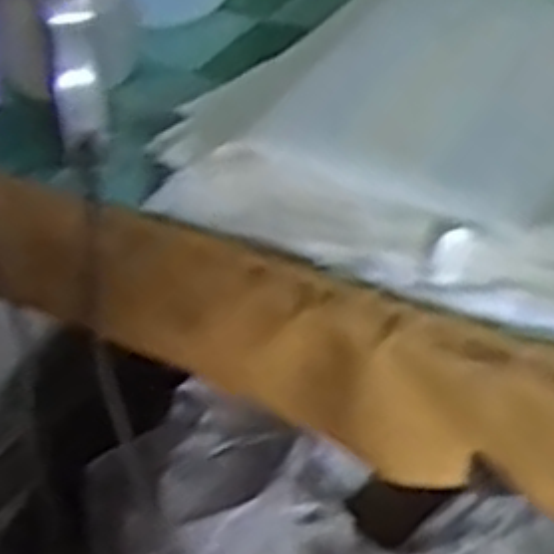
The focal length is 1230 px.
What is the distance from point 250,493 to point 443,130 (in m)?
0.419

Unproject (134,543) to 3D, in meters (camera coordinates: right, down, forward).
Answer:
(-0.124, 0.232, 1.080)

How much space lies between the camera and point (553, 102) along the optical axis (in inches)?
32.11

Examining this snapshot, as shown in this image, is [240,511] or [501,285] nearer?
[501,285]

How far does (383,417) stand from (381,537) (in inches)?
14.27

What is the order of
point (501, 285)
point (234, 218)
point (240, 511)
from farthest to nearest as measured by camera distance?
point (240, 511)
point (234, 218)
point (501, 285)

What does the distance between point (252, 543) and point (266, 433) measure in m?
0.111

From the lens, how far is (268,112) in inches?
31.50

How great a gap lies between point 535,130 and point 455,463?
22.2 centimetres

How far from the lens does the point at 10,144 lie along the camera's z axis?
935 millimetres

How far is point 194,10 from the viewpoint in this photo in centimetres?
98.2

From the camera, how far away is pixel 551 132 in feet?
2.605

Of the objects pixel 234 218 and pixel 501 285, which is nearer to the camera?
pixel 501 285

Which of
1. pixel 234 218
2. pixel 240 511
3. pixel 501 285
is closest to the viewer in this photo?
pixel 501 285

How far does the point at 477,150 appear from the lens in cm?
77.6

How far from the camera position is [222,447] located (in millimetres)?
1113

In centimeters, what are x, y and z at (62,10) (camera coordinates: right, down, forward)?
(-13.9, -17.3, 79.8)

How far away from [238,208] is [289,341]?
92mm

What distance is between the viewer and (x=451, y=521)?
3.412ft

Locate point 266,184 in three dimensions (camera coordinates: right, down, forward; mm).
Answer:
(-7, -57, 753)

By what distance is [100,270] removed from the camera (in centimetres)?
84.8

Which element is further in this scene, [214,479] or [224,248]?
[214,479]

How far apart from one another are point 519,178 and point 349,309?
14.1cm
